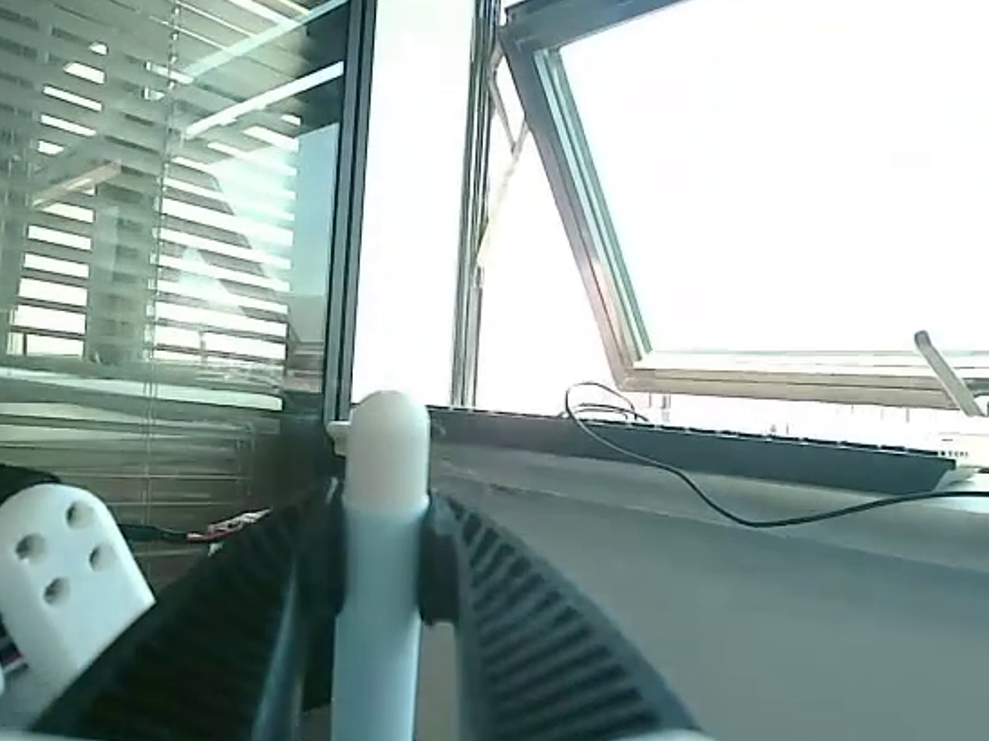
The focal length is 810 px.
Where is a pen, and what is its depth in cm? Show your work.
Pixel: (378, 534)
Edge pixels: (344, 586), (416, 590)
Apparent size = sqrt((416 - 344)^2 + (590 - 586)^2) = 72 px
Real size ≈ 1.1 cm
Distance = focal length * real size / apparent size = 810 * 1.1 / 72 = 12.4 cm
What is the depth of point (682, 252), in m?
1.006
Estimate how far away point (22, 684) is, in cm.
14.9
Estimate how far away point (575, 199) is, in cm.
104.9
